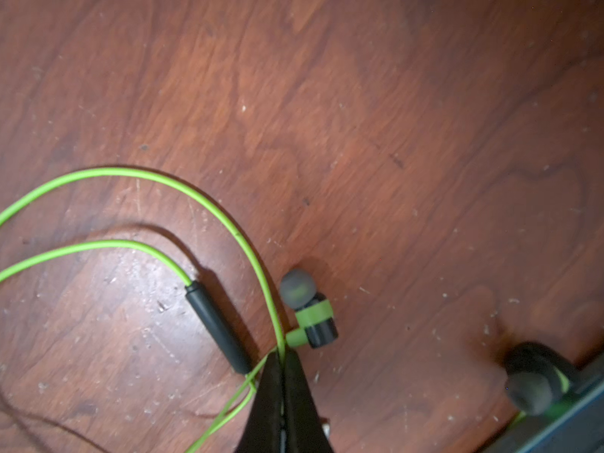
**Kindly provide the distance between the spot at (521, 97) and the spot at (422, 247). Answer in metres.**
Approx. 0.052 meters

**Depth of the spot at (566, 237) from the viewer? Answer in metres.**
Approx. 0.094 meters

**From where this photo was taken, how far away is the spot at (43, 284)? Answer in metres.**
Approx. 0.083 meters

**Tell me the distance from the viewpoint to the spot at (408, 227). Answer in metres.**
Approx. 0.089 meters

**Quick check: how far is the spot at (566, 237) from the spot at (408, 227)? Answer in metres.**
Approx. 0.055 meters

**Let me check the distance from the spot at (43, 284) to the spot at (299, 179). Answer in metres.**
Approx. 0.095 meters

